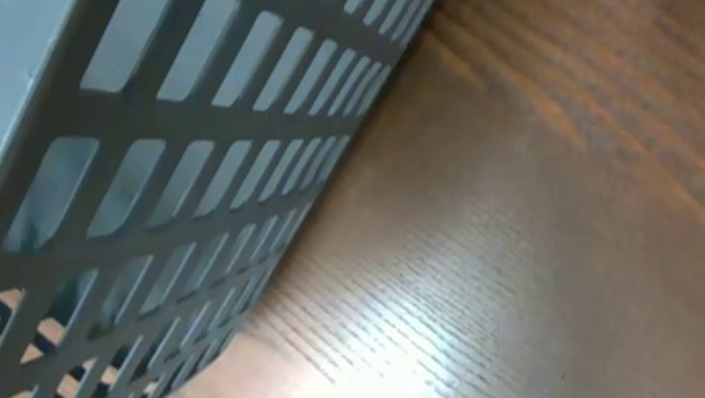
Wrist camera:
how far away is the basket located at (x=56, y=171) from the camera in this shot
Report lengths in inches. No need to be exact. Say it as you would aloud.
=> five inches
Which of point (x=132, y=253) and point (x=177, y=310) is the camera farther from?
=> point (x=177, y=310)
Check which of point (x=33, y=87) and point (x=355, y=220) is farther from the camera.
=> point (x=355, y=220)
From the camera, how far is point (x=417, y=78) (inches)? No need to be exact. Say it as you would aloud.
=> fourteen inches
